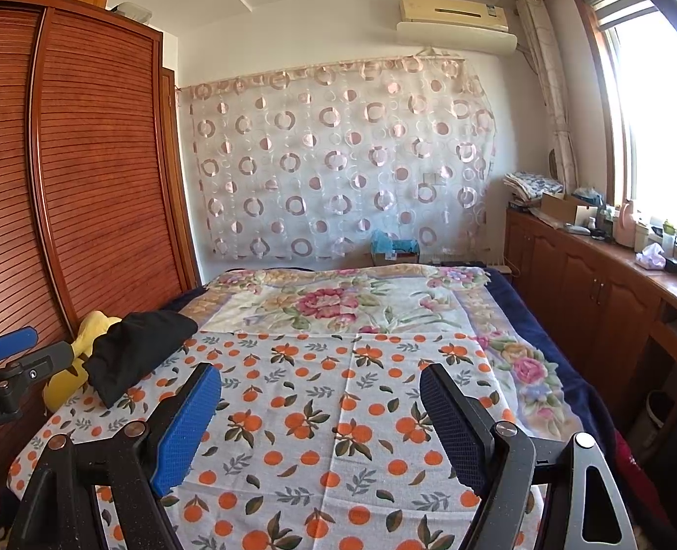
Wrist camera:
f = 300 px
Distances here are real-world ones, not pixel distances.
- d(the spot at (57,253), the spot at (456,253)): 228 centimetres
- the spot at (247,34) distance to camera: 172 centimetres
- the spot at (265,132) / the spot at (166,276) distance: 129 centimetres
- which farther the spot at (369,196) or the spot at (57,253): the spot at (369,196)
